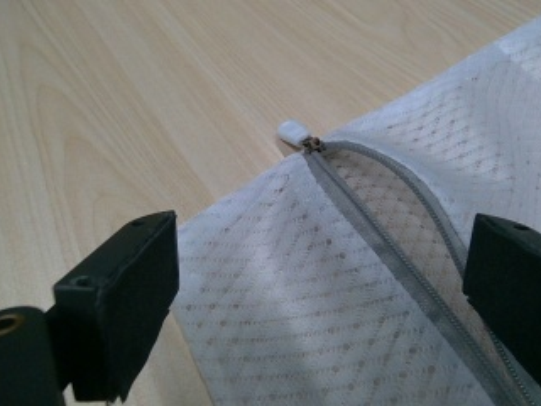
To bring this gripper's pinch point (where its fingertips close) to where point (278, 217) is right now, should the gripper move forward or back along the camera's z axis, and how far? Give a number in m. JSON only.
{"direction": "forward", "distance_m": 0.026}

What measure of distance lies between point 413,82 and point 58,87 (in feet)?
0.57

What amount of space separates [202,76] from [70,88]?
66mm

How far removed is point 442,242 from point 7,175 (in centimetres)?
17.5

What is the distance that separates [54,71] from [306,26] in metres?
0.13

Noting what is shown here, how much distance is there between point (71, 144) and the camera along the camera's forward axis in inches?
6.54

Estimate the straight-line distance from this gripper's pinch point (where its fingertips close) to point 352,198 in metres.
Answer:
0.03

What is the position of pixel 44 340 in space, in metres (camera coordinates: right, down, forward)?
(-0.034, 0.021, 0.056)

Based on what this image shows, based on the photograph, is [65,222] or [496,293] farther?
[65,222]

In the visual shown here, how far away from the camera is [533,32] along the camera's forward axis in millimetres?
183

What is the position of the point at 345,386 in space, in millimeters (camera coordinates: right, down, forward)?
(22, 55, 108)

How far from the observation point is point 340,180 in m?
0.14

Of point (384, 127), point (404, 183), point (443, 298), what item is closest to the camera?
point (443, 298)

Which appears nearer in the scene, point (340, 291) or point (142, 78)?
point (340, 291)

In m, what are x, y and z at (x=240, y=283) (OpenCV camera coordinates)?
(-0.010, 0.028, 0.127)

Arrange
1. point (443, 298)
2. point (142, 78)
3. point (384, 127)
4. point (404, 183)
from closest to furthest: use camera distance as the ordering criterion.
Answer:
point (443, 298) < point (404, 183) < point (384, 127) < point (142, 78)

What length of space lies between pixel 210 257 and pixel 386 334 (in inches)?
2.53

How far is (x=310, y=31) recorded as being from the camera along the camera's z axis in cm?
19.7

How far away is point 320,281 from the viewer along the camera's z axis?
124mm

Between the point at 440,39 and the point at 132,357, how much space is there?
20.0 cm

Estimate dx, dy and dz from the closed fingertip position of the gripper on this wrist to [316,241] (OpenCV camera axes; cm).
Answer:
(0.3, 0.7, 1.8)

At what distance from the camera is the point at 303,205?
0.447 feet

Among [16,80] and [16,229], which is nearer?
[16,229]

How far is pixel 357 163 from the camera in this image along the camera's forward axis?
0.14 m

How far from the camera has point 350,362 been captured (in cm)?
11.1

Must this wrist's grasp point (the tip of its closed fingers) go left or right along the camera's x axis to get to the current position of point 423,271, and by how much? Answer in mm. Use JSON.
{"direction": "right", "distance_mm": 36}

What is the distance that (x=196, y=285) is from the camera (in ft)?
0.42
